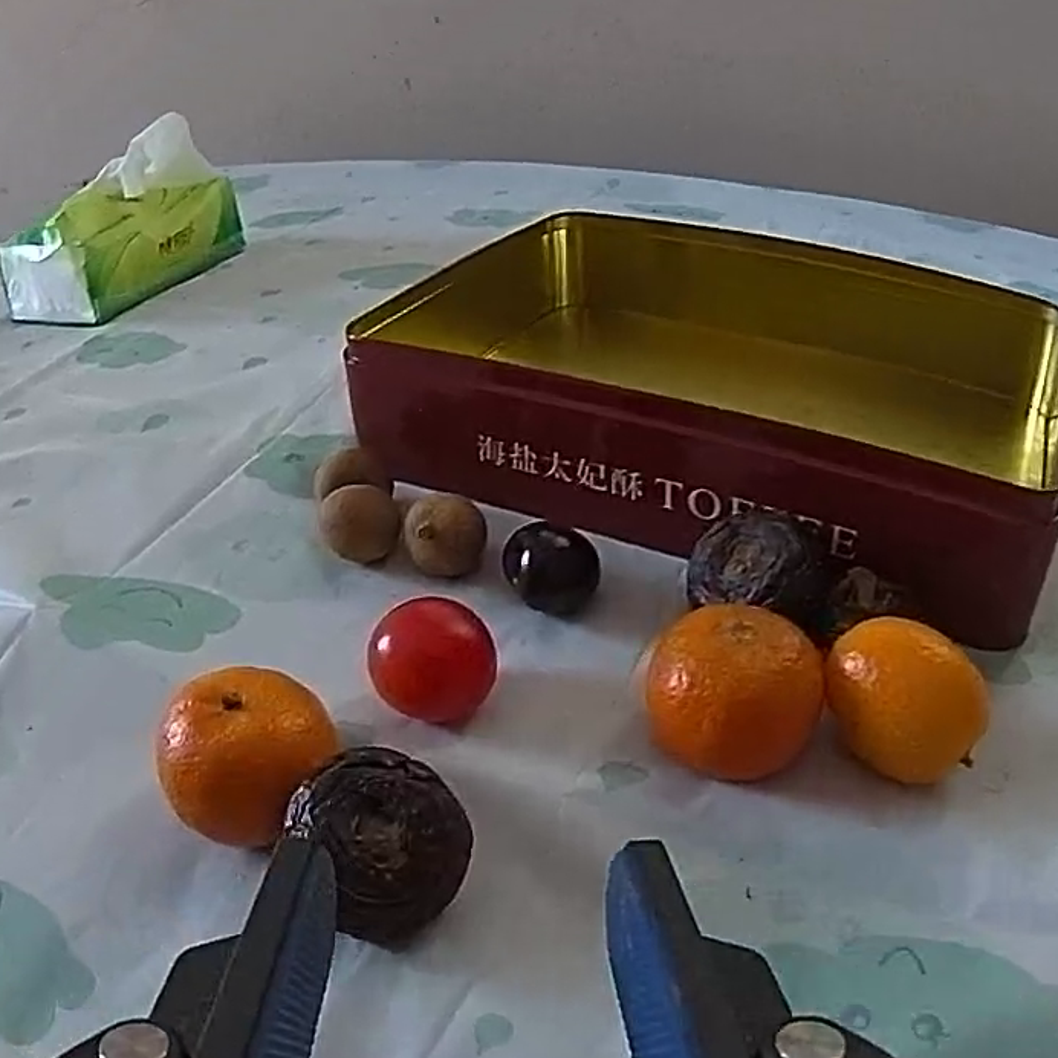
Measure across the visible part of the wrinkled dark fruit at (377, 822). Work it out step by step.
True size ≈ 3.9 cm
Edges: (341, 754), (432, 925)
Size in pixels = √((432 − 341)² + (925 − 754)²) = 194 px
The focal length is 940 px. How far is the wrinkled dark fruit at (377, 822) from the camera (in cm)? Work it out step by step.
Distance from the camera = focal length × true size ÷ size in pixels = 940 × 3.9 ÷ 194 = 18.9 cm
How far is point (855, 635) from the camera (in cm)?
20.5
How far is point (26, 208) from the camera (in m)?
1.170
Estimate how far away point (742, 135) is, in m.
0.712
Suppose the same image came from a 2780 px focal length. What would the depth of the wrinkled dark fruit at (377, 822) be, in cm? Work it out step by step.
Distance from the camera = focal length × true size ÷ size in pixels = 2780 × 3.9 ÷ 194 = 55.9 cm
